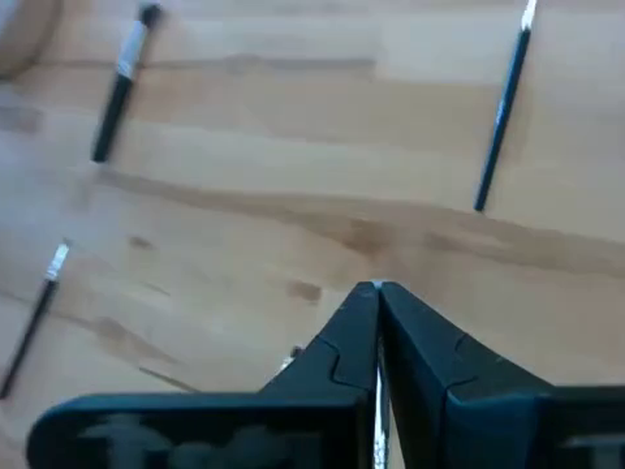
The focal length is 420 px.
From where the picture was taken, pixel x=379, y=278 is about 0.231 meters away.
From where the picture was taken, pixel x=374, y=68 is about 0.253 meters away.
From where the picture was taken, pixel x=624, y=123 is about 0.183 meters away.
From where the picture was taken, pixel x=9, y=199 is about 0.408 meters away.
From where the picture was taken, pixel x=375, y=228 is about 0.236 meters away.
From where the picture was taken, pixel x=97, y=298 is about 0.333 meters away.
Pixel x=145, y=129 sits 0.340 meters from the camera.
